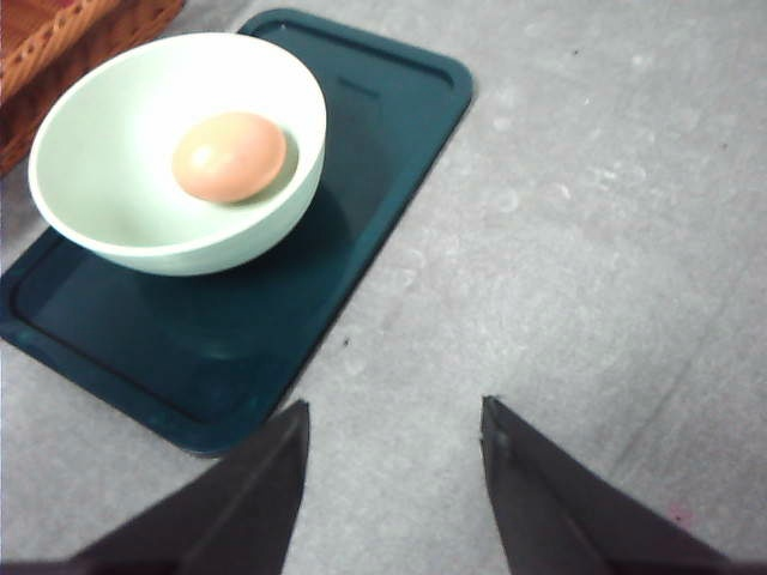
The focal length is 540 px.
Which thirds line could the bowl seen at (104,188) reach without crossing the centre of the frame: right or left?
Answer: Left
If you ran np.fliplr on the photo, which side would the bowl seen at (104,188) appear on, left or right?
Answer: Right
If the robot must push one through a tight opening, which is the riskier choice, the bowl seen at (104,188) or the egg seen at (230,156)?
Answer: The bowl
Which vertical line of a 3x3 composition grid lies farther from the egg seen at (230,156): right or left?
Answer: Right
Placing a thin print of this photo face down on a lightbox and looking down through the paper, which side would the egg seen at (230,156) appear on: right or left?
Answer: Right
